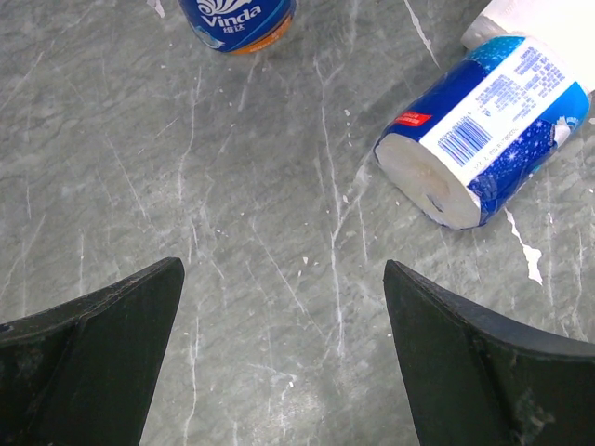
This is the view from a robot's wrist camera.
Tell me the distance between the camera and the surface at (x=21, y=250).
about 330 millimetres
Tell me the distance between the camera and the surface at (x=479, y=246).
about 338 millimetres
Tell me the distance between the camera and the surface at (x=348, y=351).
about 329 millimetres
Tell me the distance between the camera and the surface at (x=572, y=19).
about 254 millimetres
Tell me the distance between the camera and the surface at (x=82, y=228).
about 333 millimetres
Tell me the distance between the camera and the surface at (x=483, y=108).
about 240 millimetres
